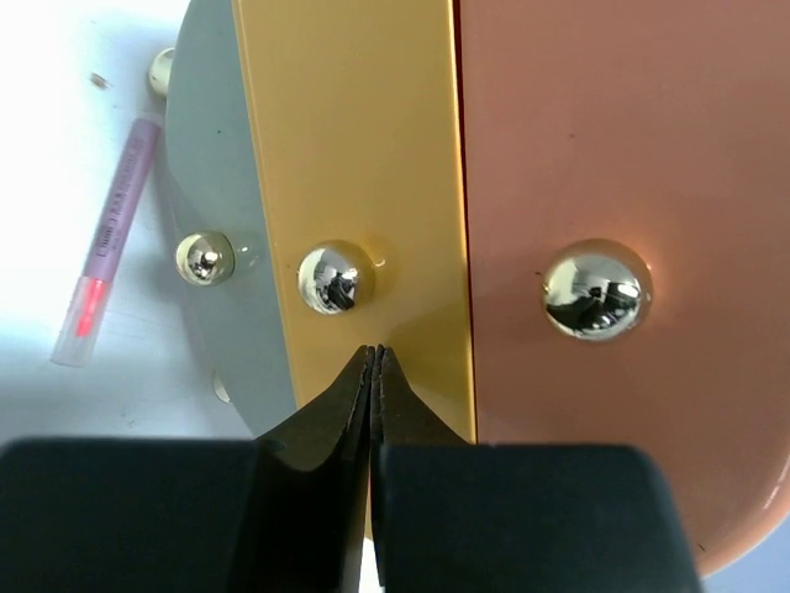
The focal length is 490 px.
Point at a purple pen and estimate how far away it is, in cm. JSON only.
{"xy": [91, 293], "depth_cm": 21.3}
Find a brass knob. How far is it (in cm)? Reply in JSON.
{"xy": [596, 283], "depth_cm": 10.2}
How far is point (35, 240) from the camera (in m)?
0.196
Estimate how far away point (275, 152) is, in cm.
14.9
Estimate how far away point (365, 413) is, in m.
0.097
